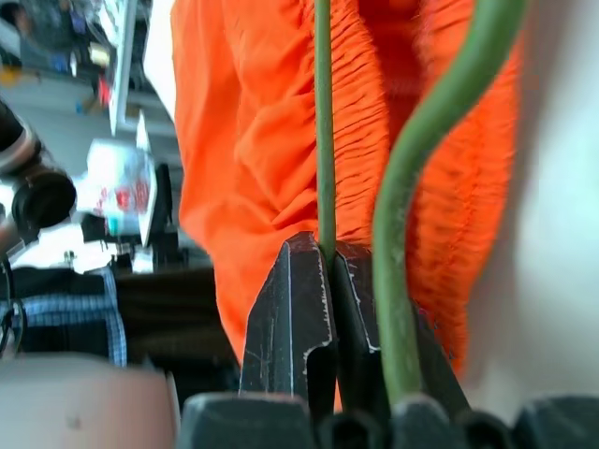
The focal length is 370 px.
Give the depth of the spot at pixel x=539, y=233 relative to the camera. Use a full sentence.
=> The estimated depth of the spot at pixel x=539, y=233 from the camera is 89 mm.
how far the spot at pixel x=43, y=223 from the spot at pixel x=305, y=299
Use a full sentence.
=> The straight-line distance between the spot at pixel x=43, y=223 and the spot at pixel x=305, y=299 is 368 mm.
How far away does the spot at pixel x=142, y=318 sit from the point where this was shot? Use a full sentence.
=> From the viewpoint of this photo, the spot at pixel x=142, y=318 is 801 mm away.
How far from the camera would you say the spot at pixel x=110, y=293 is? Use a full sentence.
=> The range from the camera to the spot at pixel x=110, y=293 is 790 mm.
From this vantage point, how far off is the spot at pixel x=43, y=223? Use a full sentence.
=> Judging by eye, the spot at pixel x=43, y=223 is 344 mm from the camera.
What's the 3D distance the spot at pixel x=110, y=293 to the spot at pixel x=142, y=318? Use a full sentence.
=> The segment joining the spot at pixel x=110, y=293 and the spot at pixel x=142, y=318 has a length of 87 mm.
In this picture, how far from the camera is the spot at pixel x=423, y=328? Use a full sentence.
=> The spot at pixel x=423, y=328 has a depth from the camera of 61 mm.
